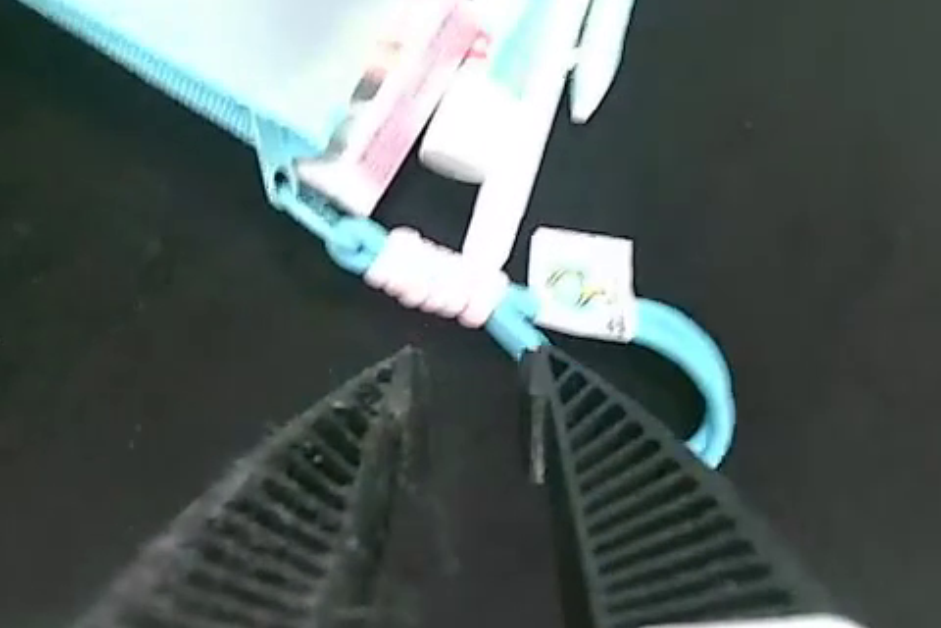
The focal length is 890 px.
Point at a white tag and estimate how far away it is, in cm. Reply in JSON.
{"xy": [581, 275], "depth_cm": 24.6}
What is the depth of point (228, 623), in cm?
8.3
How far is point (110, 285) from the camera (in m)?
0.20
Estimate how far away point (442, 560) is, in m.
0.22
